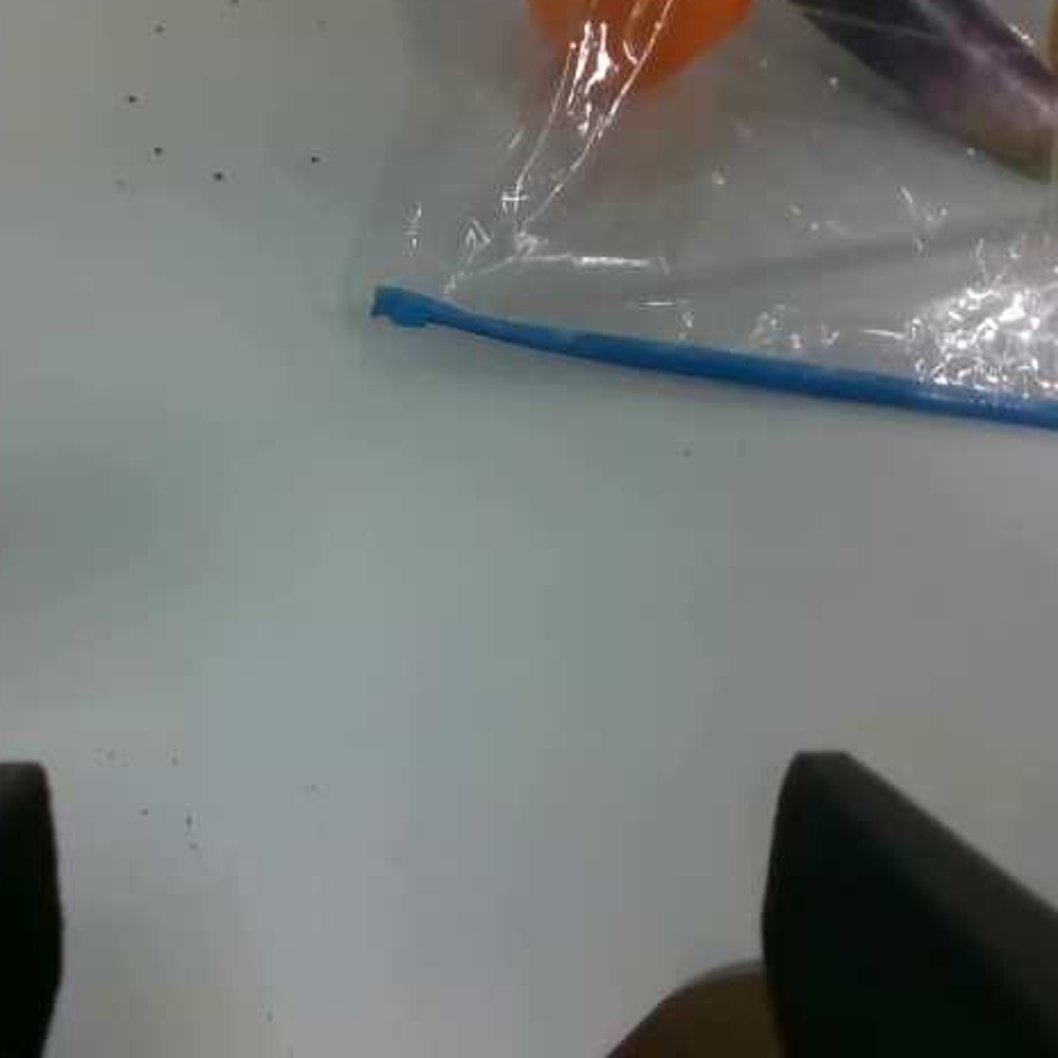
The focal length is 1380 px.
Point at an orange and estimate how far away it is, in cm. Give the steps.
Location: (640, 7)
Edges: (538, 28), (731, 28)
Apparent size = 731 - 538 = 193 px
True size ≈ 6.1 cm
Depth = focal length · true size / apparent size = 1380 · 6.1 / 193 = 43.6 cm
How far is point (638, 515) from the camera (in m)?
0.41
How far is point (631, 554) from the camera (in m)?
0.41
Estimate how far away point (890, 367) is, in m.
0.43
